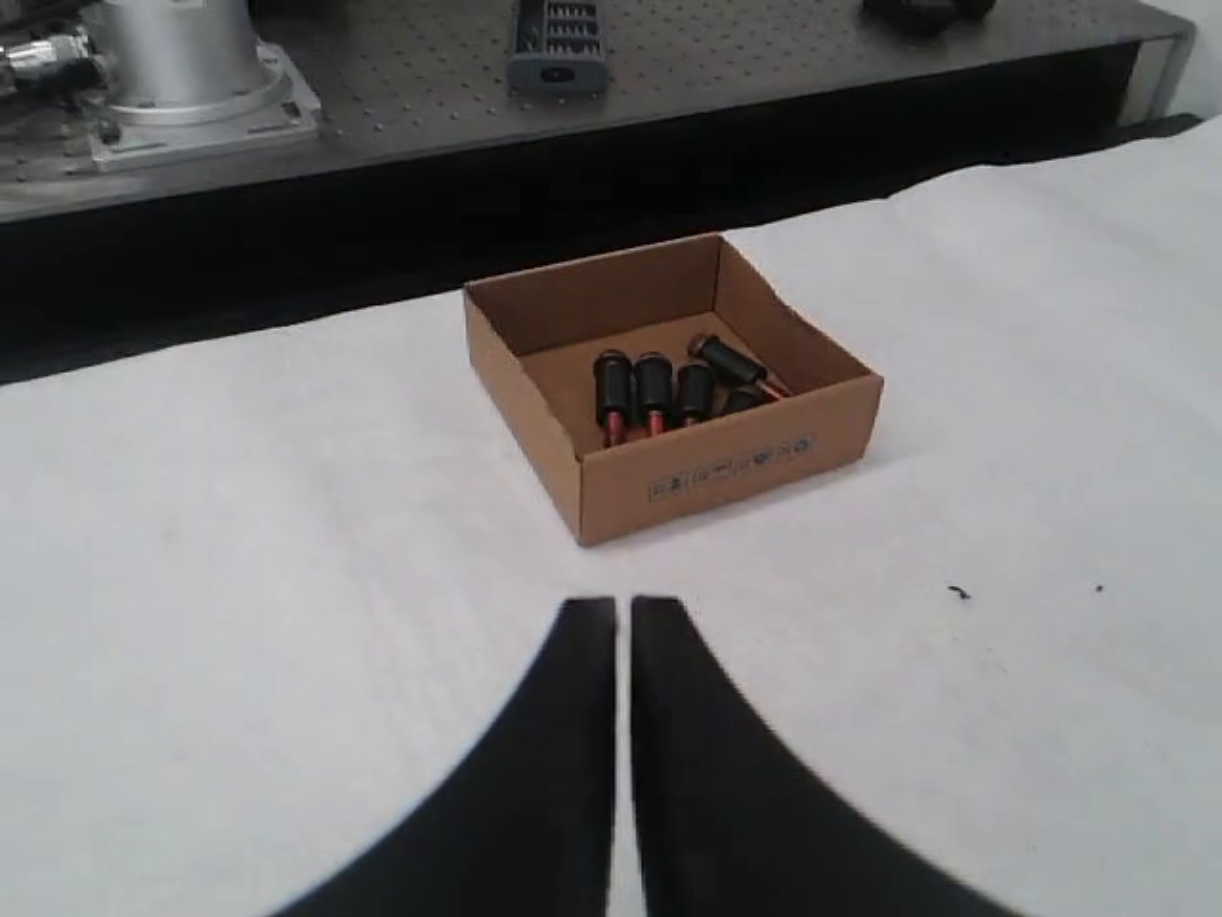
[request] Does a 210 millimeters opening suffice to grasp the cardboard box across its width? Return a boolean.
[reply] true
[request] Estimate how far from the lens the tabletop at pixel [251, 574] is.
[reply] In this image, the depth of the tabletop is roughly 383 millimeters.
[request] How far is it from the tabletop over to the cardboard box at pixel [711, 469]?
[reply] The distance of the tabletop from the cardboard box is about 193 millimeters.
